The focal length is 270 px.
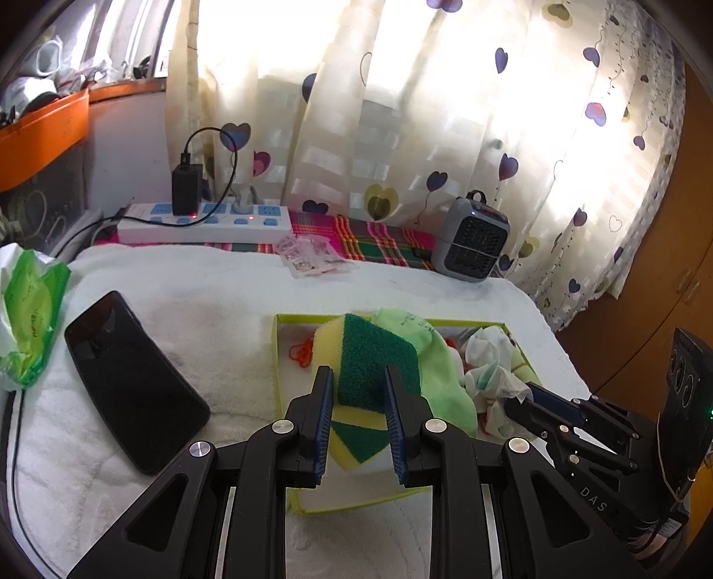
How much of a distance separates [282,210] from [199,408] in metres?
0.32

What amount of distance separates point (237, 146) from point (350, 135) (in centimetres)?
16.6

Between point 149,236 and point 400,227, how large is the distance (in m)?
0.44

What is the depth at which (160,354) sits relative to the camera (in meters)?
0.17

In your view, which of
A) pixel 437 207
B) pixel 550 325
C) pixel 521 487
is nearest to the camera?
pixel 521 487

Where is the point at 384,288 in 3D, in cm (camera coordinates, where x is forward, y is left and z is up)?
(35.5, -3.8, 1.8)

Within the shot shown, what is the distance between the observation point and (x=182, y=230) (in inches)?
11.68

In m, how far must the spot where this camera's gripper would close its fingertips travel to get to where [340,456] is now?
0.08

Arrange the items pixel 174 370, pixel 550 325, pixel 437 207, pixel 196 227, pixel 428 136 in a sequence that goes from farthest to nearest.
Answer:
1. pixel 550 325
2. pixel 437 207
3. pixel 428 136
4. pixel 196 227
5. pixel 174 370

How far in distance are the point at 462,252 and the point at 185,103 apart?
18.92 inches

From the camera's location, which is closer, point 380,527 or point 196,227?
point 380,527

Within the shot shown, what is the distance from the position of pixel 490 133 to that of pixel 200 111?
492mm

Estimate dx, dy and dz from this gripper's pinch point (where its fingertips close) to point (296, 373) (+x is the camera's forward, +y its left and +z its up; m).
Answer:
(0.087, 0.049, -0.024)

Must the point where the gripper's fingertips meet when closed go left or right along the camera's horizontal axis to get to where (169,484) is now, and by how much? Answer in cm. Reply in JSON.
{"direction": "left", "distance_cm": 4.8}

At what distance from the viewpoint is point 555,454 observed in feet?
0.35

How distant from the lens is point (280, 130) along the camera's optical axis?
0.35 m

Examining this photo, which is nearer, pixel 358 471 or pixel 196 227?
pixel 358 471

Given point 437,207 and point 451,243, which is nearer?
point 451,243

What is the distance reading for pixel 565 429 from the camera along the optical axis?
120mm

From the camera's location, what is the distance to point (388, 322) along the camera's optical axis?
0.767 ft

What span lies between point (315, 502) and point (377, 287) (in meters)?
0.26

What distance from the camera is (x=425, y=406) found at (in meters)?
0.09

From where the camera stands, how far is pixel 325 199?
1.467 feet

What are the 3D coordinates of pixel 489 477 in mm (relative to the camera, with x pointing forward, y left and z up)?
(61, -39, -51)

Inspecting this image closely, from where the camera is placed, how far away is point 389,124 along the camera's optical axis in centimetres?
37.5

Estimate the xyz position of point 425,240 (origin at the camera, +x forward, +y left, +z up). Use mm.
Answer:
(531, -140, 126)

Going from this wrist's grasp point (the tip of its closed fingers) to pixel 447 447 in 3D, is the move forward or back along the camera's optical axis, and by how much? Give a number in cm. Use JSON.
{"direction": "back", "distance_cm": 6.4}
